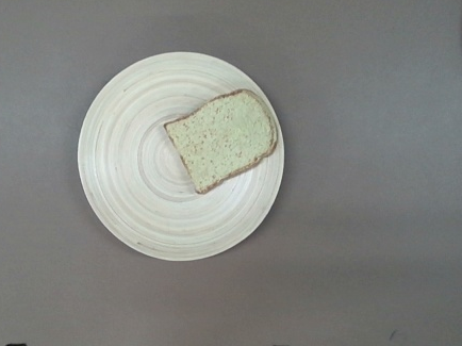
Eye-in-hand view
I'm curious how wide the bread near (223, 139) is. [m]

Just about 0.143 meters.

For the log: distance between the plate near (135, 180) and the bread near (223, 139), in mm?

About 147 millimeters apart.

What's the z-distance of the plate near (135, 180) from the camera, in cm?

It's about 63.8 centimeters away.

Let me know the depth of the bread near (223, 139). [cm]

It's 59.7 centimeters away.

